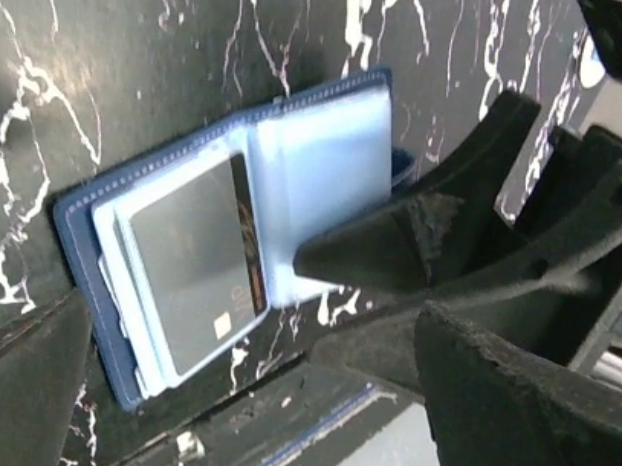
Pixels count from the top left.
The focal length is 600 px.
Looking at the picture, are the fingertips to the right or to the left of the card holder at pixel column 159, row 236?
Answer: right
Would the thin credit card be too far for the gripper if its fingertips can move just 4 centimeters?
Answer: yes
